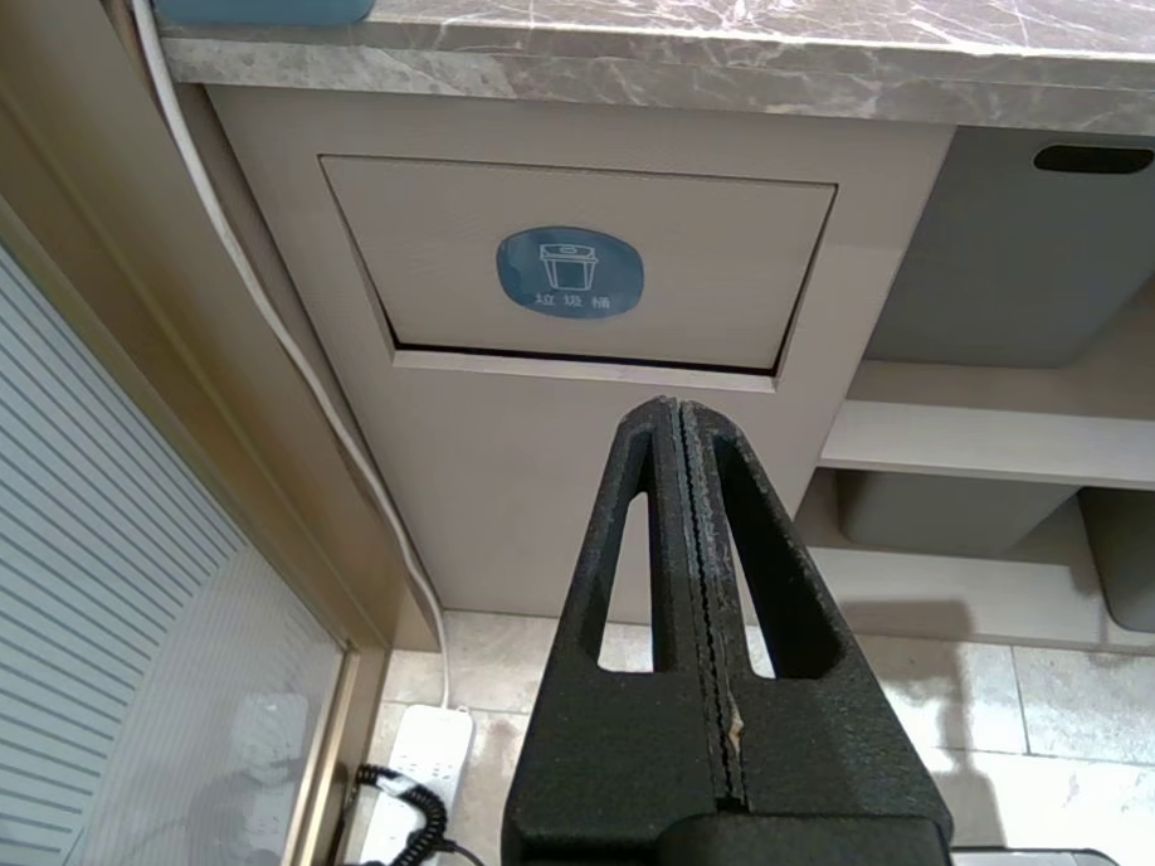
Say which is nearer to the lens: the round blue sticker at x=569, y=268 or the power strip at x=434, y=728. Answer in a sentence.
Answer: For the round blue sticker at x=569, y=268 versus the power strip at x=434, y=728, closer to the camera is the round blue sticker.
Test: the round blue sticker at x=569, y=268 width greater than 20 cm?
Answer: No
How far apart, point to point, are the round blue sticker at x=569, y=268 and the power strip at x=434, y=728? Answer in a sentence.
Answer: From the round blue sticker at x=569, y=268 to the power strip at x=434, y=728 it is 69.9 cm.
